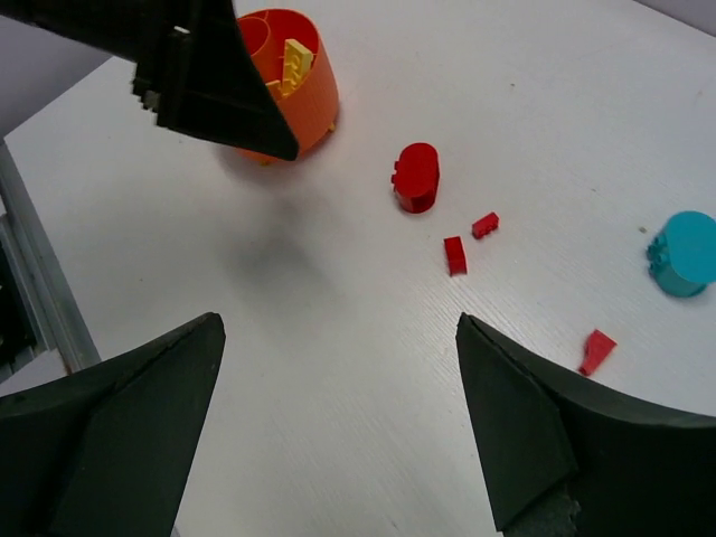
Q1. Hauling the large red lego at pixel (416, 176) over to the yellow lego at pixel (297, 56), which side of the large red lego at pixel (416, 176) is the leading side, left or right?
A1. Left.

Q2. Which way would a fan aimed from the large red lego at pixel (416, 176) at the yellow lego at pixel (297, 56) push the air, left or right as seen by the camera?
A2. Left.

